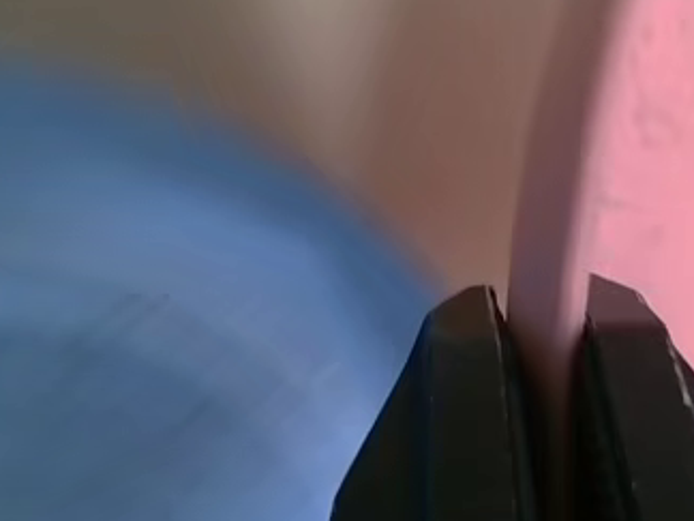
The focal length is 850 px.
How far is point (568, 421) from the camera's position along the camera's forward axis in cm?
7.5

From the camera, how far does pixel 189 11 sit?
128 millimetres

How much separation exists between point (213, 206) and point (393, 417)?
4.9cm

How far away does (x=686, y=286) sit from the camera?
0.12 metres

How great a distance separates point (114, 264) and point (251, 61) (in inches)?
1.76

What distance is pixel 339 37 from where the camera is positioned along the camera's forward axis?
14.7cm

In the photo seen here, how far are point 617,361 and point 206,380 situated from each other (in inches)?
2.69

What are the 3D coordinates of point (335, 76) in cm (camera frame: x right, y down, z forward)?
(-0.2, -3.2, 14.6)

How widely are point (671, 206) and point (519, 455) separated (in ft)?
0.19

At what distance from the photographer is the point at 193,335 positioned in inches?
4.69

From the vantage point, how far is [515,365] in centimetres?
7.5

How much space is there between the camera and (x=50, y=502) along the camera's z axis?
0.11m

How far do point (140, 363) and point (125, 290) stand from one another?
0.01 meters

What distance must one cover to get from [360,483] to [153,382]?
0.188 feet

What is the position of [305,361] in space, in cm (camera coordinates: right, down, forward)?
(-0.6, 1.5, 13.1)

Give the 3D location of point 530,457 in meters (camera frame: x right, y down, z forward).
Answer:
(0.015, 0.016, 0.068)

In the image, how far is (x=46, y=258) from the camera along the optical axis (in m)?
0.10

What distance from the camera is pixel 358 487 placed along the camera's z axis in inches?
2.64
